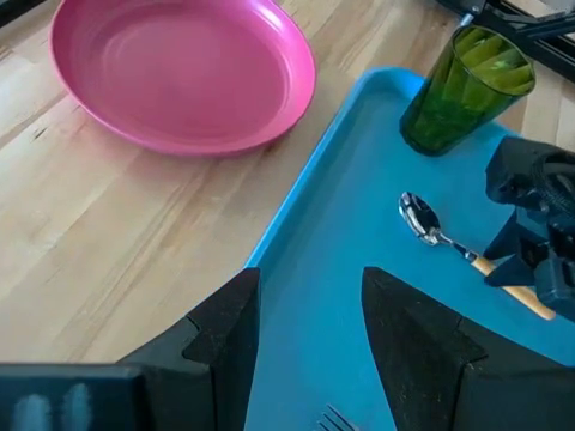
How far ahead of the fingertips is the spoon, measured along the gripper's pointing direction?
around 26.9cm
pointing at the dark green cup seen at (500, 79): required horizontal and vertical move
20.6cm to the right and 5.5cm up
Estimate the left/right move needed to align the gripper with the spoon.
12.5cm to the right
How far in the gripper's pointing direction does the dark green cup lie beyond the fingertips?
around 31.0cm
